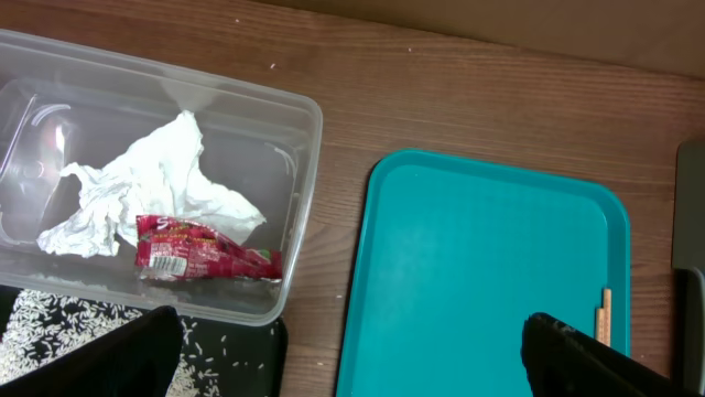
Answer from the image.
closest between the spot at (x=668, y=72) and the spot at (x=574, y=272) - the spot at (x=574, y=272)
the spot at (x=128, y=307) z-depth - 33.8 centimeters
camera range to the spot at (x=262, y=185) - 37.5 centimeters
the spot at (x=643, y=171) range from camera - 43.6 centimeters
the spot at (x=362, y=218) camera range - 38.5 centimeters
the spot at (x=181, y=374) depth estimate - 33.4 centimeters
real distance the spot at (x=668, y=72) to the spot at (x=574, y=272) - 30.6 centimeters
